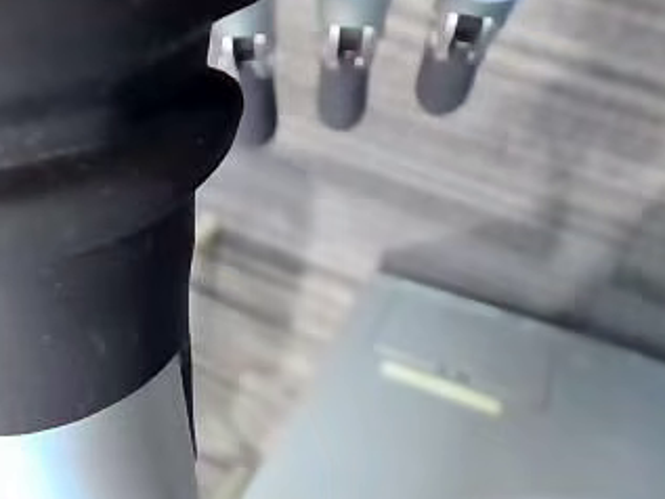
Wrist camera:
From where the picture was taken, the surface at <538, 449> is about 0.495 m away.
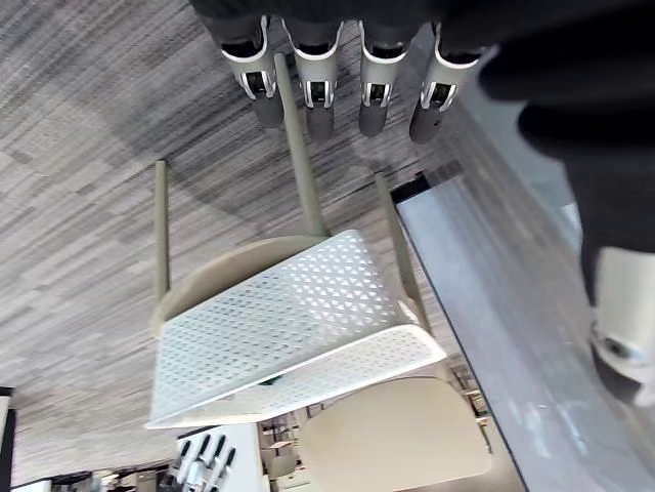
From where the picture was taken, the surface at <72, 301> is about 1.019 m away.
